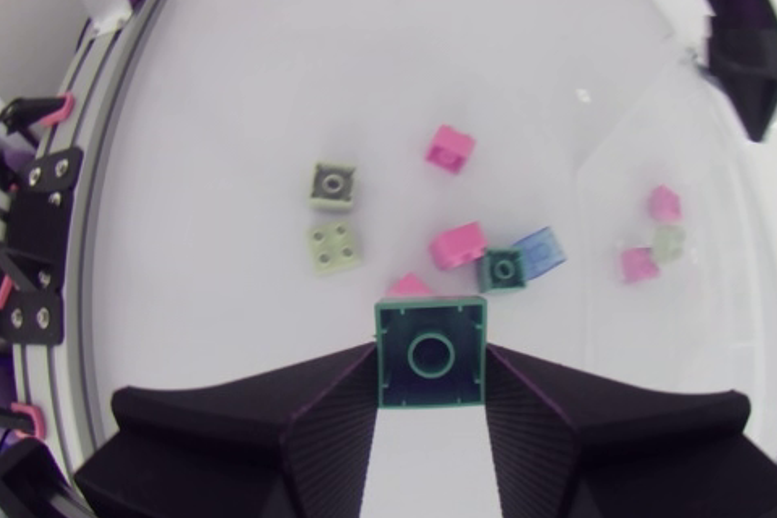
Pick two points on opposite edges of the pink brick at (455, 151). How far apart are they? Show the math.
Real size ≈ 3.1 cm
Opposite edges: (432, 140), (469, 158)
Size in the image = √((469 - 432)² + (158 - 140)²) = 41 px
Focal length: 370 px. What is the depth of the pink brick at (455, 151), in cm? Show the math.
Depth = focal length · real size / size in the image = 370 · 3.1 / 41 = 28.0 cm
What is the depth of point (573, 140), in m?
0.35
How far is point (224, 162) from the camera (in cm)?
25.5
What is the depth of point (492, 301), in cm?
28.2
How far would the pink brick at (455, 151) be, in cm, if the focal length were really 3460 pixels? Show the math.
Depth = focal length · real size / size in the image = 3460 · 3.1 / 41 = 261.6 cm
